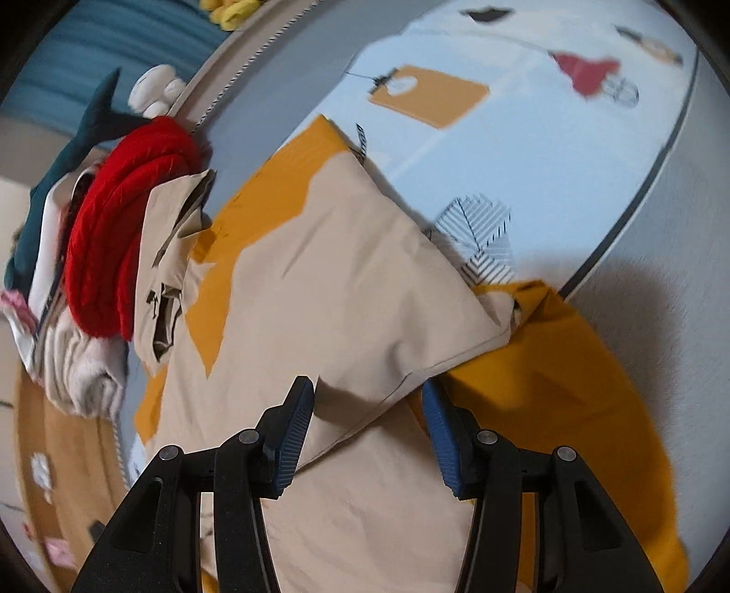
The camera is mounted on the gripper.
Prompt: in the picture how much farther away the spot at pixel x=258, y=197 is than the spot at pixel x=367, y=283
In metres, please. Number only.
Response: 0.13

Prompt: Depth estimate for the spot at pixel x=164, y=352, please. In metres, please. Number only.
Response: 0.32

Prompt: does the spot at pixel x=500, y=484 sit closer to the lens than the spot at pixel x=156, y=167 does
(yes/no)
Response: Yes.

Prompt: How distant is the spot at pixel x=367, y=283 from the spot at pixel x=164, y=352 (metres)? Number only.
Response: 0.36

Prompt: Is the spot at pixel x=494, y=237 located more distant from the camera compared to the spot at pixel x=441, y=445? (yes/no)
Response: Yes.

